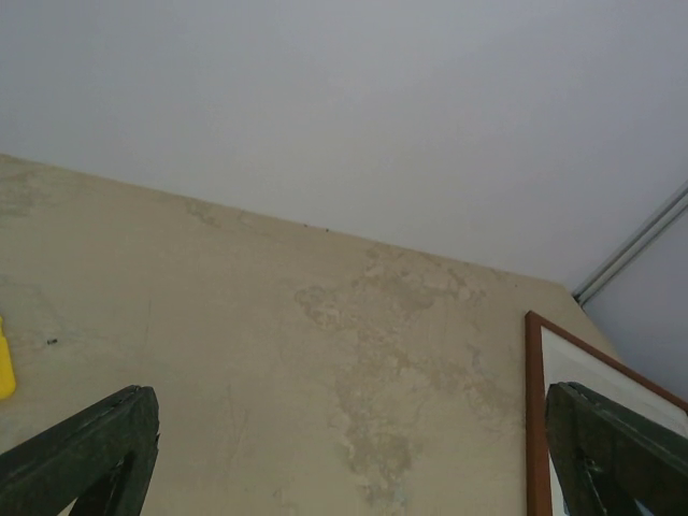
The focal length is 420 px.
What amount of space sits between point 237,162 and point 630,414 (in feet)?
1.96

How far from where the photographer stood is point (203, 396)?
0.41 meters

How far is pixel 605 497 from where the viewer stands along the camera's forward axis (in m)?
0.08

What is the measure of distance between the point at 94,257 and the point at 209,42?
285mm

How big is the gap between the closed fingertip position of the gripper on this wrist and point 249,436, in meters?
0.34

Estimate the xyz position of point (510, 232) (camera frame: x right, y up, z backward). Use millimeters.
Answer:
(315, 51, -802)

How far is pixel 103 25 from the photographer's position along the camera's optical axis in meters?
0.47

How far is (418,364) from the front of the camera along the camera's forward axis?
562 mm

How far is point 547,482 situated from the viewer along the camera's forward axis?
1.601 ft

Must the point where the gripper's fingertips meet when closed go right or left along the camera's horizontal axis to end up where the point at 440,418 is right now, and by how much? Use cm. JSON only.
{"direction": "right", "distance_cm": 11.3}

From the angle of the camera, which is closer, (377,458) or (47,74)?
(377,458)

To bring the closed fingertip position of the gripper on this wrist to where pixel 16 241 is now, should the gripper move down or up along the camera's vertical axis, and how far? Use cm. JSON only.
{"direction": "up", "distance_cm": 5.3}

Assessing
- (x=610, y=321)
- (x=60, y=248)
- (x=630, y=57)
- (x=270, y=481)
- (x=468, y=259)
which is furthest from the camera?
(x=610, y=321)

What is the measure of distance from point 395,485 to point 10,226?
1.636ft

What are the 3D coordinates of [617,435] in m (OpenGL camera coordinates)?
(0.045, -0.029, -0.069)

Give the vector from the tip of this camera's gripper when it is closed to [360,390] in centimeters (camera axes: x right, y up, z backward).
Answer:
(1.6, -12.0, -39.5)

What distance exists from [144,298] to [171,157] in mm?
221

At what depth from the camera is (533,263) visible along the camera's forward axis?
87.7 cm

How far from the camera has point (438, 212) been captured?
2.418ft

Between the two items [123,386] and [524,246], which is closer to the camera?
[123,386]

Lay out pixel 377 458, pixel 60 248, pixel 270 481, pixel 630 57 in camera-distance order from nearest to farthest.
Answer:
1. pixel 270 481
2. pixel 377 458
3. pixel 60 248
4. pixel 630 57

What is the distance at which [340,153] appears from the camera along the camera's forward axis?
0.62 meters

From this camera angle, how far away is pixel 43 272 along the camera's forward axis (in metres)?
0.44

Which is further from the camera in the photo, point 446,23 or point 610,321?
point 610,321

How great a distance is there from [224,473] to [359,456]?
0.14m

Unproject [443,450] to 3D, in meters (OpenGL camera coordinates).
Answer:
(0.111, -0.217, -0.473)

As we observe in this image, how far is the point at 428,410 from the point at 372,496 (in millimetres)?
139
